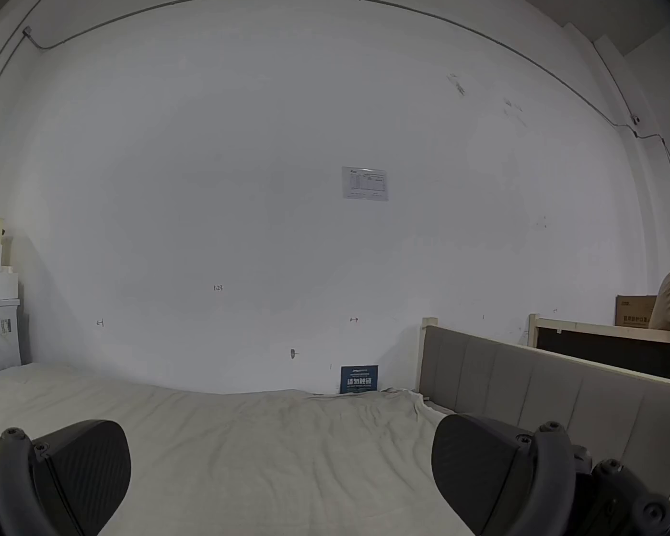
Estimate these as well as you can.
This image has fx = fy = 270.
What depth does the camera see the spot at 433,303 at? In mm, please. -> 1297 millimetres
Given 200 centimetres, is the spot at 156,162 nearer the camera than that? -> Yes
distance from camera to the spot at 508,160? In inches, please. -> 58.5 inches
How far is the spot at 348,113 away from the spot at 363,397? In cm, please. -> 138.1 centimetres
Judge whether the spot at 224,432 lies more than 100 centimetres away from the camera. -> No
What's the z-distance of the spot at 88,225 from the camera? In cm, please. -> 99.6 centimetres
